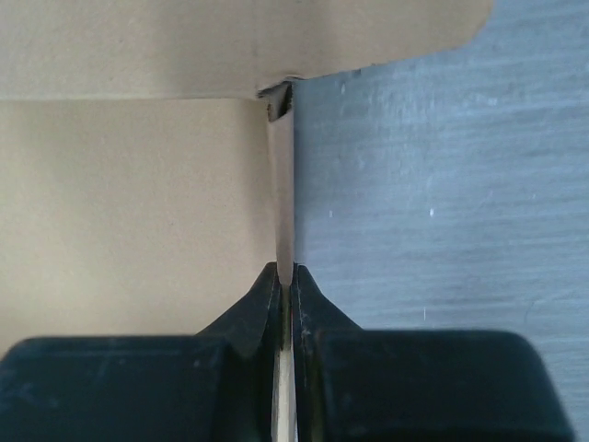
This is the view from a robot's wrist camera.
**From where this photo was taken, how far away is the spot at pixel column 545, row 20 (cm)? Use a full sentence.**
The spot at pixel column 545, row 20 is at a depth of 13.1 centimetres.

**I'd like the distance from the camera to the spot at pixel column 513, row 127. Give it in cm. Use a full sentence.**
The range from the camera to the spot at pixel column 513, row 127 is 14.9 centimetres.

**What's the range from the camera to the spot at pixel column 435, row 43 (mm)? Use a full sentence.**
In camera coordinates, the spot at pixel column 435, row 43 has a depth of 137 millimetres.

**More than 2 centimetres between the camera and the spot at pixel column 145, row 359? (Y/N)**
Y

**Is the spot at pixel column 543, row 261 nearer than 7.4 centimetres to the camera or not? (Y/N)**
N

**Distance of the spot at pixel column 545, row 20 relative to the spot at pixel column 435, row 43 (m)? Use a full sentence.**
The spot at pixel column 435, row 43 and the spot at pixel column 545, row 20 are 0.039 metres apart.

